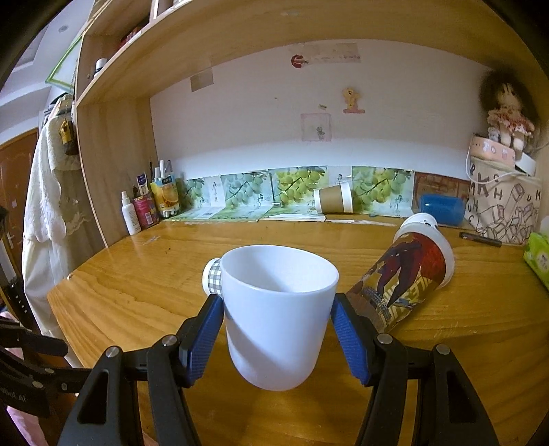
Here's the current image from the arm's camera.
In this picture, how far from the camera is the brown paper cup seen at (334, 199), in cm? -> The camera sees the brown paper cup seen at (334, 199) at a depth of 43.8 cm.
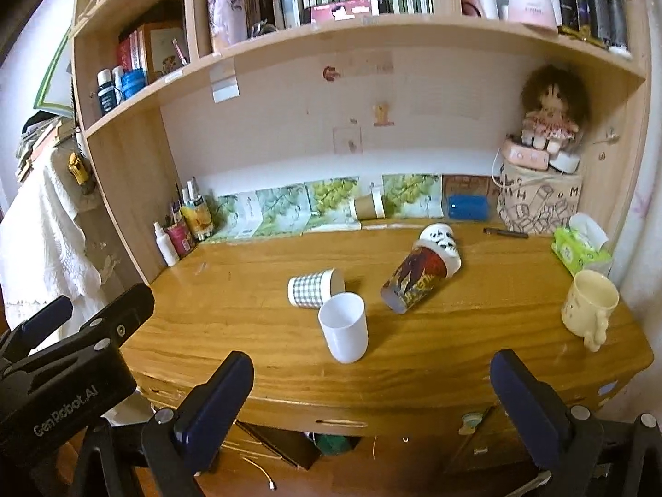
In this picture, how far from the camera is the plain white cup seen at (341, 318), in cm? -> The camera sees the plain white cup seen at (341, 318) at a depth of 38.3 cm.
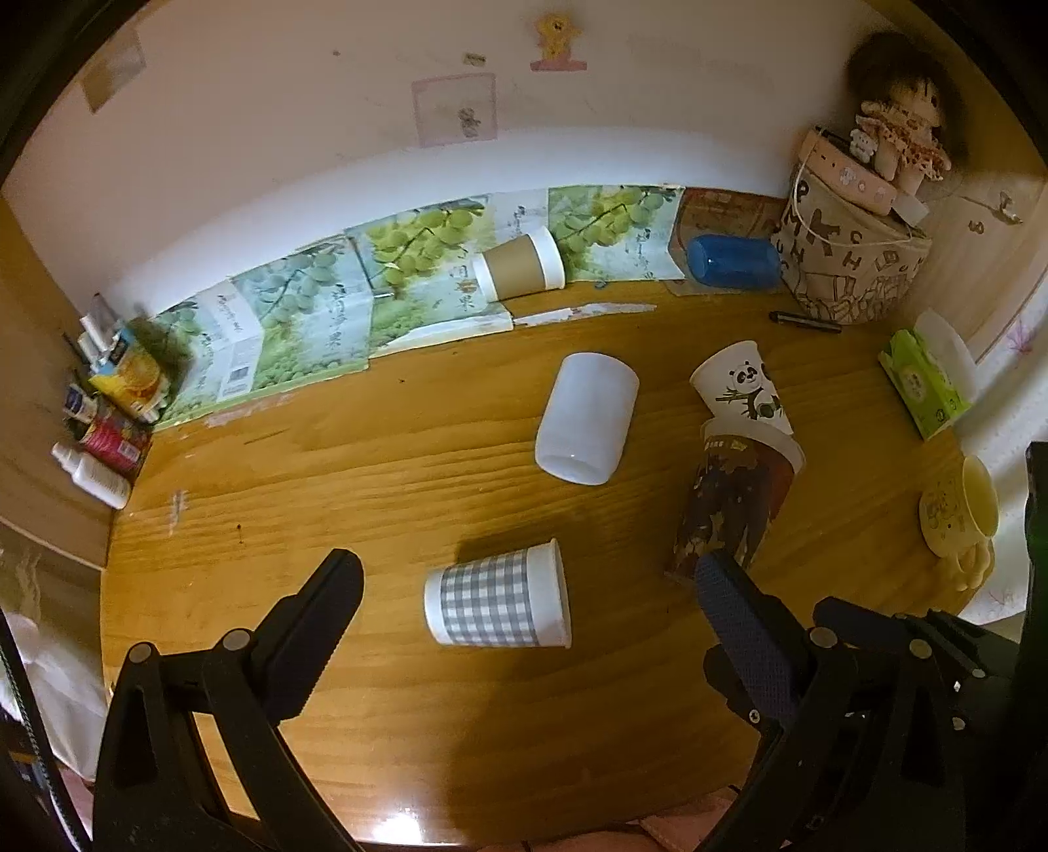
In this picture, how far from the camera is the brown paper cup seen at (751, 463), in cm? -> The camera sees the brown paper cup seen at (751, 463) at a depth of 23.4 cm.
